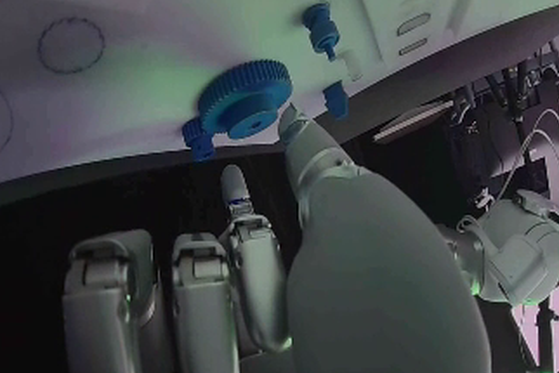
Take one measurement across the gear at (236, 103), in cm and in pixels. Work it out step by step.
True span: about 5.6 cm
Endpoints: (199, 123), (288, 78)
Apparent span = sqrt((288 - 199)^2 + (123 - 78)^2) = 100 px
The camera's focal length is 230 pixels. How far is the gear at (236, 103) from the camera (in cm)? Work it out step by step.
Distance = focal length * true span / apparent span = 230 * 5.6 / 100 = 12.9 cm
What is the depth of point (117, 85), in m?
0.08
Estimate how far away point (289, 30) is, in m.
0.10
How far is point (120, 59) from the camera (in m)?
0.07
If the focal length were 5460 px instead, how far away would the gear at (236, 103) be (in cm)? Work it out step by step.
Distance = focal length * true span / apparent span = 5460 * 5.6 / 100 = 305.8 cm
